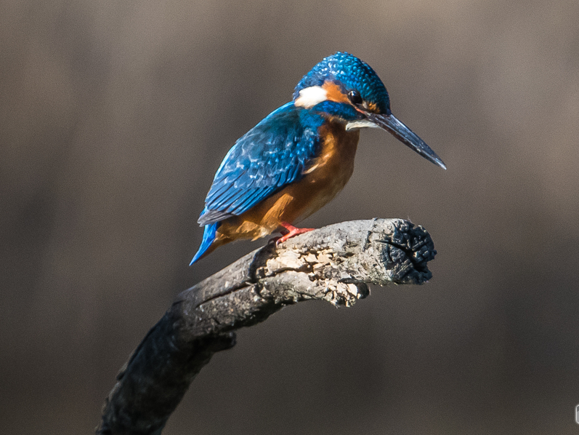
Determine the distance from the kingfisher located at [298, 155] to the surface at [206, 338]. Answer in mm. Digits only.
87
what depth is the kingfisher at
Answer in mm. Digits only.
439
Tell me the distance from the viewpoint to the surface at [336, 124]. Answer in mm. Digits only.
452
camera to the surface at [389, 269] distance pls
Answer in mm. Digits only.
369
